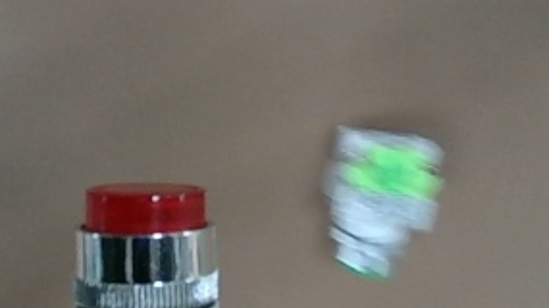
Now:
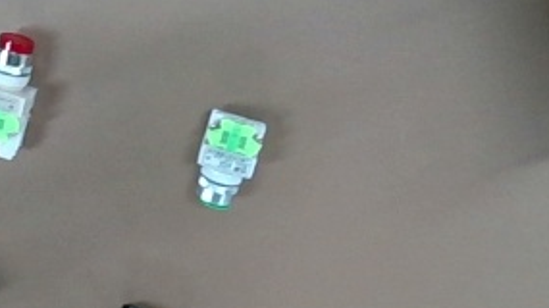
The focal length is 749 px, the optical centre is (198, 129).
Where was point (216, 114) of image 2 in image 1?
[350, 136]
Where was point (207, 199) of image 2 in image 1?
[350, 263]
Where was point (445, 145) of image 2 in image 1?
out of view
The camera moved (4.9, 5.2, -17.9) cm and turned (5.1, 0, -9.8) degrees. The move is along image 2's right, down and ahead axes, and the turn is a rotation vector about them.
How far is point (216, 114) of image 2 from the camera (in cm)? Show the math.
Same point in image 1: (350, 136)
Lens distortion: small
Corrected for the turn = (350, 136) rotated by (-5.1, 0, 9.8) degrees = (342, 229)
Parallax in x = 342 − 216 = 126 px
Pixels from centre = 342 − 198 = 144 px
Depth = (focal length × move right − pixels from centre × move ahead) / parallax = (749 × 4.9 − 144 × (-17.9)) / 126 = (3670.1 − (-2577.6)) / 126 = 6247.7 / 126 = 49.6 cm
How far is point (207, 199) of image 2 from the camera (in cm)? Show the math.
Same point in image 1: (350, 263)
Lens distortion: small
Corrected for the turn = (350, 263) rotated by (-5.1, 0, 9.8) degrees = (322, 357)
Parallax in y = 357 − 199 = 158 px
Pixels from centre = 357 − 129 = 228 px
Depth = (focal length × move down − pixels from centre × move ahead) / parallax = (749 × 5.2 − 228 × (-17.9)) / 158 = (3894.8 − (-4081.2)) / 158 = 7976 / 158 = 50.5 cm
